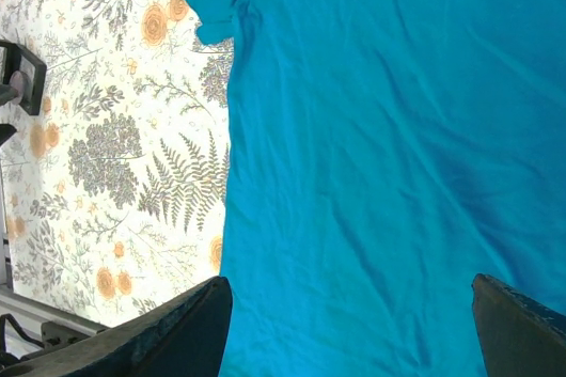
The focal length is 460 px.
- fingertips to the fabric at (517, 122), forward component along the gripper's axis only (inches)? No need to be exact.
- About 6 in
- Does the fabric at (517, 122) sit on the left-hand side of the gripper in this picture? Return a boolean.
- False
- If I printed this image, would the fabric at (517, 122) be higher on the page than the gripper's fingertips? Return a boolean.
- True
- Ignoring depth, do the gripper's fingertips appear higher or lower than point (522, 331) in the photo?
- Higher
